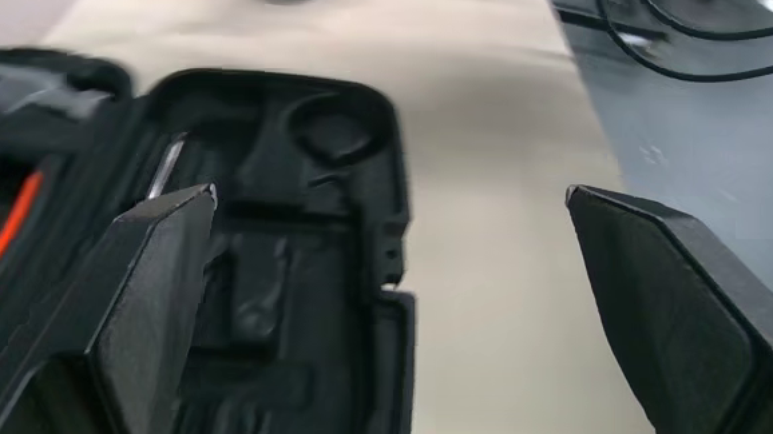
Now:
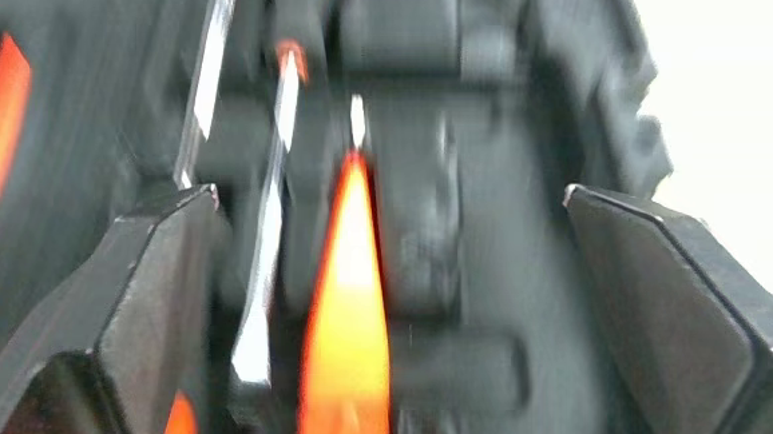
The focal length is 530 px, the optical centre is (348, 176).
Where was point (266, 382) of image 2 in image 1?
hidden
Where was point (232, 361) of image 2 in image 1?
hidden
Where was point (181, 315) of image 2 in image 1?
on the gripper
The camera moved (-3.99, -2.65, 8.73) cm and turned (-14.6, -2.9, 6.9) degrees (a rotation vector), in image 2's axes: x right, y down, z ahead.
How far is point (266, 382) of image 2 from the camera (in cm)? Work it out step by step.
Same point in image 1: hidden, so can't triangulate
Estimated depth ~ 12.2 cm
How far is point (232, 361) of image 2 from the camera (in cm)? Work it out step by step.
Same point in image 1: hidden, so can't triangulate
Estimated depth ~ 12.5 cm
